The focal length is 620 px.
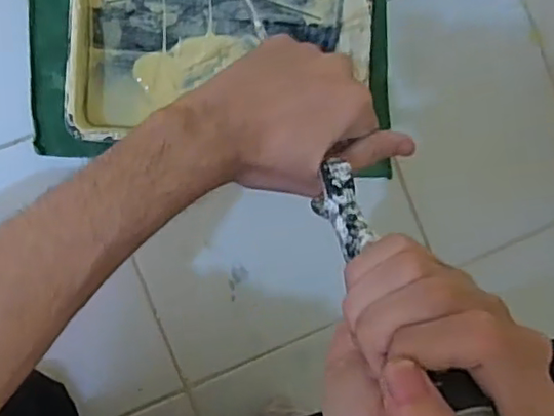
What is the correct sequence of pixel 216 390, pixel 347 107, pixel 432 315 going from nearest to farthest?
pixel 432 315, pixel 347 107, pixel 216 390

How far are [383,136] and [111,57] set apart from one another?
0.331 m

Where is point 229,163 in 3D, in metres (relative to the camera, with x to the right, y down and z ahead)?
(-0.027, -0.023, 0.328)

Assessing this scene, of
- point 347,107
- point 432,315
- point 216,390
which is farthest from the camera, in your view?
point 216,390

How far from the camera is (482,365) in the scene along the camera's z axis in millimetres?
238

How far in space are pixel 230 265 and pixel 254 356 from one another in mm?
97

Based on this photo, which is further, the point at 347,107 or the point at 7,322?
the point at 347,107

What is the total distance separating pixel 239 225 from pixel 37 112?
9.28 inches

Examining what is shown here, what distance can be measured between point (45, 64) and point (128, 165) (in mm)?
341

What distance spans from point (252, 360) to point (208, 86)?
1.264 feet

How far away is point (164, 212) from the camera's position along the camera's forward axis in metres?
0.308

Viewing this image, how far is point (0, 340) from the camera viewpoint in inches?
9.74

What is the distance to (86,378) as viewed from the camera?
23.85 inches

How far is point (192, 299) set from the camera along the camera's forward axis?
2.100ft

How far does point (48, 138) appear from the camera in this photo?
1.898ft

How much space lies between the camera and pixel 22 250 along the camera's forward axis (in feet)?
0.880

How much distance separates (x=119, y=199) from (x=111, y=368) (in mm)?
380

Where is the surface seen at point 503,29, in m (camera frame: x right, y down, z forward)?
(0.246, -0.202, 0.753)

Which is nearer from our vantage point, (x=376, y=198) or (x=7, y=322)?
(x=7, y=322)

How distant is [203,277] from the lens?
0.644m

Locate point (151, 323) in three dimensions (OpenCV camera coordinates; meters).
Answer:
(-0.131, 0.118, 0.628)

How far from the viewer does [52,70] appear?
58.4 centimetres
